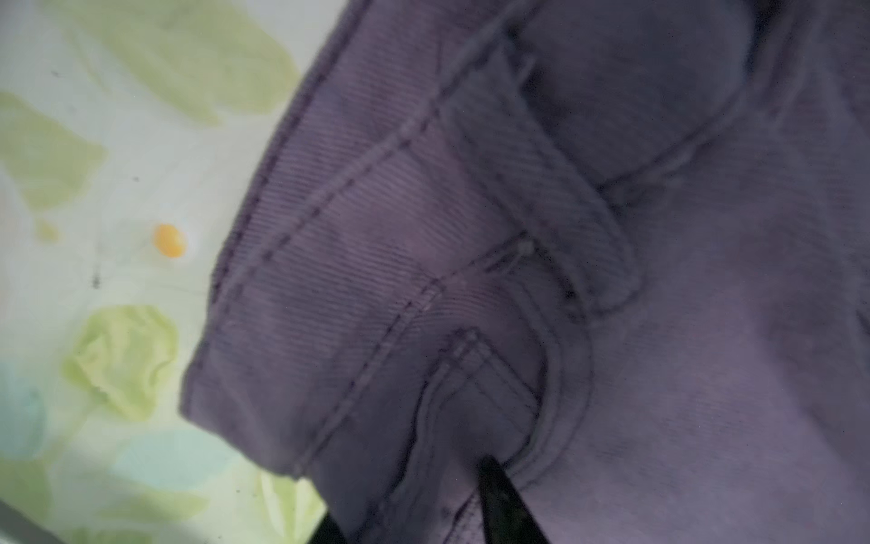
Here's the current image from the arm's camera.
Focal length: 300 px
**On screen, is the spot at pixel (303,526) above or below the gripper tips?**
Below.

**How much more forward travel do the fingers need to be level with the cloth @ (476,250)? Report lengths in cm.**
~1.3 centimetres.

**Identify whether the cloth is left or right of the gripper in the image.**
Right.

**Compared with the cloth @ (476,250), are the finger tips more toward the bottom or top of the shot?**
Bottom.

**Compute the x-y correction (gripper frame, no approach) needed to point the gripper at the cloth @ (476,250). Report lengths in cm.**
1.4 centimetres to the right, 6.2 centimetres up.

